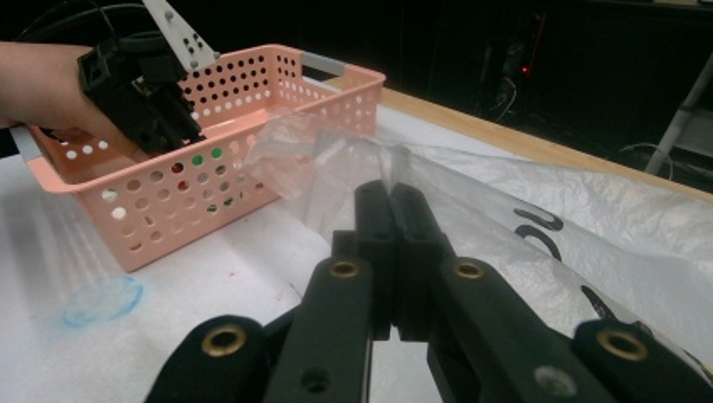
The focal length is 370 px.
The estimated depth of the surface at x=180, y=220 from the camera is 27.5cm.
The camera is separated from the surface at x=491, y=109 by 186.3cm.
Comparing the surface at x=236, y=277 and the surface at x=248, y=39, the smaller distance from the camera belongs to the surface at x=236, y=277.
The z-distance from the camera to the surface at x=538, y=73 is 178.7cm.
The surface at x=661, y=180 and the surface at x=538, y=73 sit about 162.3cm from each other.
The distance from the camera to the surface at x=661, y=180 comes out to 39.4cm.
